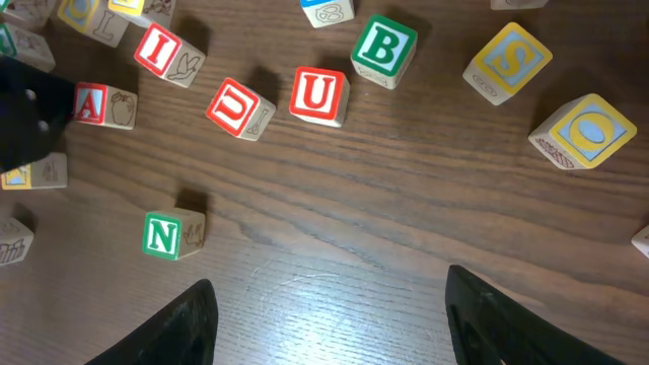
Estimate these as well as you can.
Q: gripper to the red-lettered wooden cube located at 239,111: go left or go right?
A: Left
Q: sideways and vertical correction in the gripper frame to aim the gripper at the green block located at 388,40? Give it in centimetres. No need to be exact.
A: Right 4 centimetres, then up 7 centimetres
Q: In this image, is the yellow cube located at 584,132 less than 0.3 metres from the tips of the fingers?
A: Yes
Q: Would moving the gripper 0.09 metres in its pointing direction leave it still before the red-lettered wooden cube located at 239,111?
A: Yes
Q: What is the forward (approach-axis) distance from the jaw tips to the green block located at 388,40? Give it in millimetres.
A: 137 millimetres
